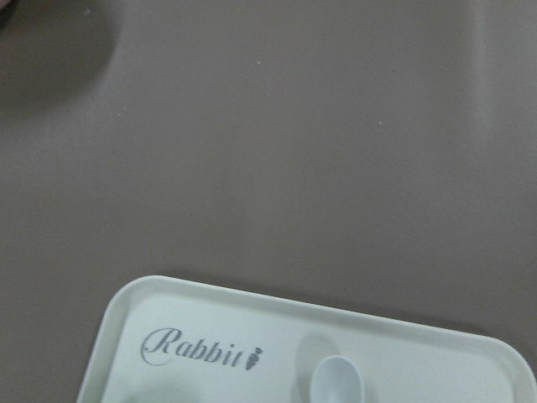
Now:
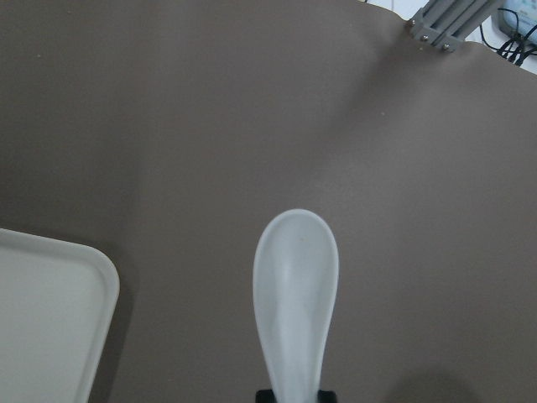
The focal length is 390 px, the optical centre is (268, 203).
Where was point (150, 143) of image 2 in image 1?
[516, 206]
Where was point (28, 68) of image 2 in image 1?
[376, 139]
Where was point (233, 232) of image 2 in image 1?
out of view
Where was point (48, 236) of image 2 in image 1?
[441, 323]
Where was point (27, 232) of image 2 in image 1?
[420, 320]
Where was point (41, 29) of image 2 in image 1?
[377, 94]
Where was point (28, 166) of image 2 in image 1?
[404, 247]
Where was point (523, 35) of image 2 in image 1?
out of view
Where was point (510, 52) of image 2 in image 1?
out of view
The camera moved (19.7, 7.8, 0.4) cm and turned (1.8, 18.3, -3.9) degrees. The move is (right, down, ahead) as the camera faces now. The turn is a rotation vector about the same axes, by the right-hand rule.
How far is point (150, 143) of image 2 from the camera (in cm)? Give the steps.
Same point in image 1: (516, 206)
Lens distortion: small
With the camera's turn undone = (516, 206) rotated by (-1.8, -18.3, 3.9) degrees = (366, 228)
Parallax in x = 366 - 150 = 216 px
Pixels from centre = 366 - 268 = 98 px
Depth = (focal length · move right - pixels from centre · move ahead) / parallax = (390 · 19.7 - 98 · 0.4) / 216 = (7683 - 39.2) / 216 = 7643.8 / 216 = 35.4 cm
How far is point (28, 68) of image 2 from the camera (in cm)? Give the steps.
Same point in image 1: (376, 139)
Lens distortion: small
With the camera's turn undone = (376, 139) rotated by (-1.8, -18.3, 3.9) degrees = (252, 157)
Parallax in x = 252 - 28 = 224 px
Pixels from centre = 252 - 268 = -16 px
Depth = (focal length · move right - pixels from centre · move ahead) / parallax = (390 · 19.7 - (-16) · 0.4) / 224 = (7683 - (-6.4)) / 224 = 7689.4 / 224 = 34.3 cm
